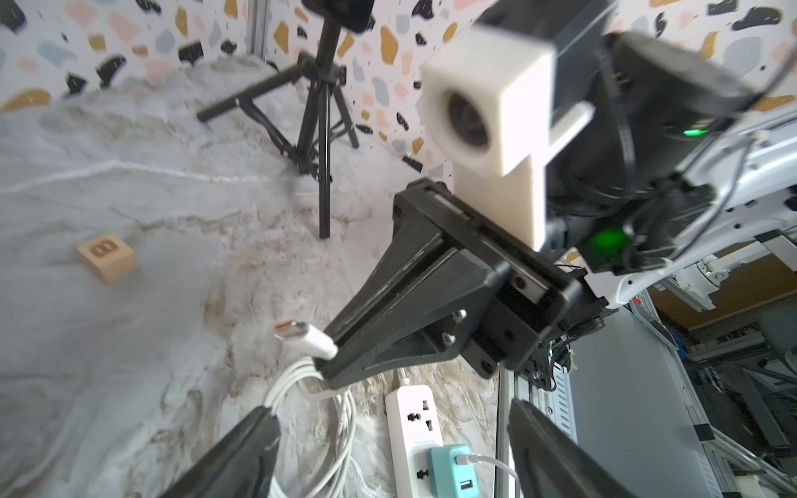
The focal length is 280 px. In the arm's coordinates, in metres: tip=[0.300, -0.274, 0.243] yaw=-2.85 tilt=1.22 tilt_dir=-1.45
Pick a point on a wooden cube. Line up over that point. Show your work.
Wooden cube: pixel (106, 255)
Where the gripper would land: (283, 480)
Error right in the picture ≈ -0.206 m
Error up in the picture ≈ 0.152 m
Picture right, in the arm's axes = (cos(yaw), sin(yaw)) = (cos(-2.85), sin(-2.85)) = (-0.958, -0.287)
Picture up, in the arm's axes = (-sin(yaw), cos(yaw)) = (0.287, -0.958)
Move = error right * picture right + error up * picture up = -0.206 * (-0.958, -0.287) + 0.152 * (0.287, -0.958) = (0.241, -0.086) m
Goal = tip + move = (0.300, -0.274) + (0.241, -0.086) = (0.541, -0.360) m
Length of the move = sqrt(0.241^2 + (-0.086)^2) = 0.256 m
Already lined up (within 0.02 m)? 0.256 >= 0.02, so no
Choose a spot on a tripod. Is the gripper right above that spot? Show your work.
Tripod: pixel (319, 68)
Where the gripper would land: (283, 480)
Error right in the picture ≈ -0.081 m (measured in the arm's xy plane; from this camera angle, the point appears right of the landing spot)
Error up in the picture ≈ 0.401 m
Picture right, in the arm's axes = (cos(yaw), sin(yaw)) = (cos(-2.85), sin(-2.85)) = (-0.958, -0.287)
Picture up, in the arm's axes = (-sin(yaw), cos(yaw)) = (0.287, -0.958)
Move = error right * picture right + error up * picture up = -0.081 * (-0.958, -0.287) + 0.401 * (0.287, -0.958) = (0.193, -0.361) m
Goal = tip + move = (0.300, -0.274) + (0.193, -0.361) = (0.493, -0.635) m
Length of the move = sqrt(0.193^2 + (-0.361)^2) = 0.409 m
Lined up (within 0.02 m)? 0.409 >= 0.02, so no
